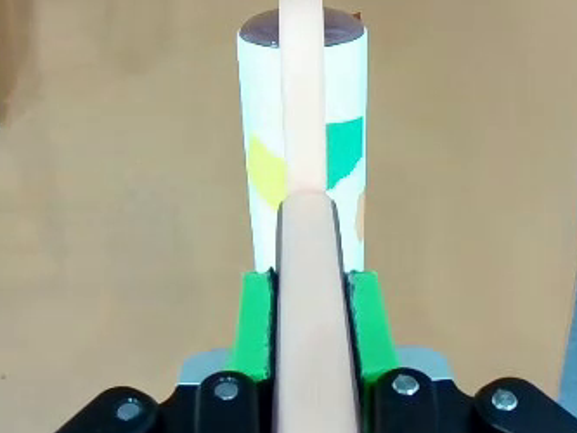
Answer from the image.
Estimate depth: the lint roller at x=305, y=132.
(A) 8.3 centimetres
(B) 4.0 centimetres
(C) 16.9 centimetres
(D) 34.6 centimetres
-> (C)
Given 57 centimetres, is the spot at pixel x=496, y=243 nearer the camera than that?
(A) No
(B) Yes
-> (B)
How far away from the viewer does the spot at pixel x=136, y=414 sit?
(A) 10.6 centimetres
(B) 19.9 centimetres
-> (A)
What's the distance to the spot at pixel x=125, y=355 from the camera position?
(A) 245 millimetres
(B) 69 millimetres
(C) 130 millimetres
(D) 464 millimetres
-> (D)
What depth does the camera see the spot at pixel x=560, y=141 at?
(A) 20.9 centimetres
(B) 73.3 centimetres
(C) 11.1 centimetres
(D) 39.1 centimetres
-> (D)
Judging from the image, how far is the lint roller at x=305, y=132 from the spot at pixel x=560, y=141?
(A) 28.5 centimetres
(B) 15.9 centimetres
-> (A)
